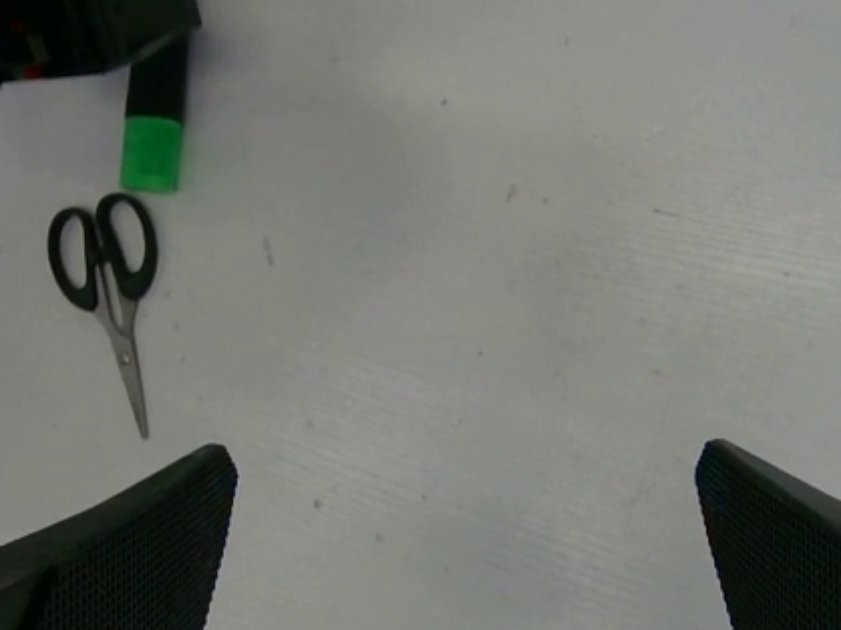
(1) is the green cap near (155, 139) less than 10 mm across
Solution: no
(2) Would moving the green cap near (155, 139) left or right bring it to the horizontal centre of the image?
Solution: right
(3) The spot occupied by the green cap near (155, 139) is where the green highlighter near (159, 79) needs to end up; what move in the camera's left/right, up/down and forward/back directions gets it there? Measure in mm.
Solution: 2 mm to the left / 27 mm down / 0 mm forward
